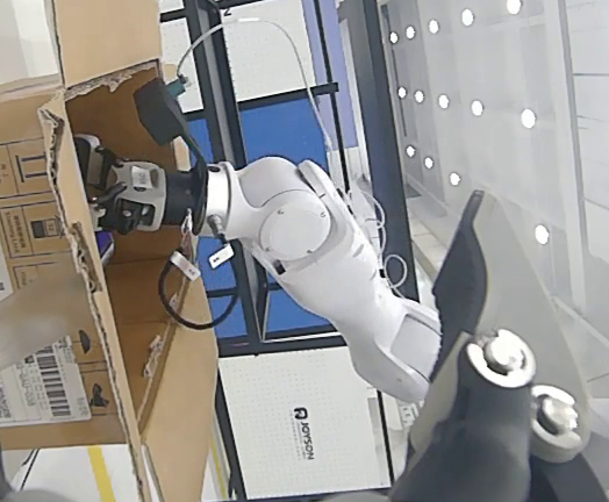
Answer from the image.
Operator: Please report the distance between the lens and the point at (507, 123).
Robot: Relative to the camera, the point at (507, 123) sits at a depth of 5.84 m.
Operator: Is the point at (30, 264) nearer the camera than the point at (386, 159) is? Yes or no?
Robot: yes
Operator: Does the point at (15, 40) sit beyond the 0.4 m mark from the camera? Yes or no?
Robot: yes
Operator: From the camera's point of view, is the point at (287, 79) or the point at (221, 464) farther away?
Robot: Between the point at (221, 464) and the point at (287, 79), the greater distance from the camera belongs to the point at (221, 464).
